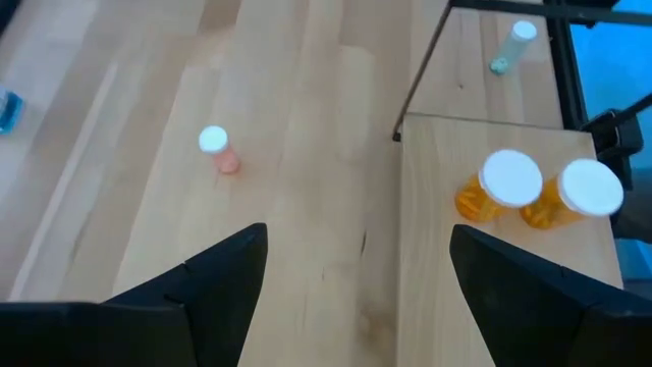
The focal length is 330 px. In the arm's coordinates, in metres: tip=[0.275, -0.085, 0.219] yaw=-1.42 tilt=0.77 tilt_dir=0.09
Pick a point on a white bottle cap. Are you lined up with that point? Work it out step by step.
White bottle cap: pixel (510, 176)
Where the gripper would land if lowered vertically: (325, 303)
Error right in the image ≈ 0.135 m
Error up in the image ≈ 0.081 m
Image right, in the arm's axes = (cos(yaw), sin(yaw)) = (cos(-1.42), sin(-1.42)) = (0.150, -0.989)
Image up, in the arm's axes = (-sin(yaw), cos(yaw)) = (0.989, 0.150)
Move = error right × image right + error up × image up = 0.135 × (0.150, -0.989) + 0.081 × (0.989, 0.150) = (0.100, -0.121) m
New position = tip + move = (0.275, -0.085) + (0.100, -0.121) = (0.375, -0.206) m
Distance to move = √(0.100² + (-0.121)²) = 0.157 m
Lined up (within 0.02 m)? 0.157 ≥ 0.02, so no
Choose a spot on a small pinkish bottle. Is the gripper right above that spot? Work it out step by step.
Small pinkish bottle: pixel (214, 137)
Where the gripper would land if lowered vertically: (325, 303)
Error right in the image ≈ -0.108 m
Error up in the image ≈ 0.142 m
Image right, in the arm's axes = (cos(yaw), sin(yaw)) = (cos(-1.42), sin(-1.42)) = (0.150, -0.989)
Image up, in the arm's axes = (-sin(yaw), cos(yaw)) = (0.989, 0.150)
Move = error right × image right + error up × image up = -0.108 × (0.150, -0.989) + 0.142 × (0.989, 0.150) = (0.124, 0.128) m
New position = tip + move = (0.275, -0.085) + (0.124, 0.128) = (0.399, 0.043) m
Distance to move = √(0.124² + 0.128²) = 0.178 m
Lined up (within 0.02 m)? 0.178 ≥ 0.02, so no
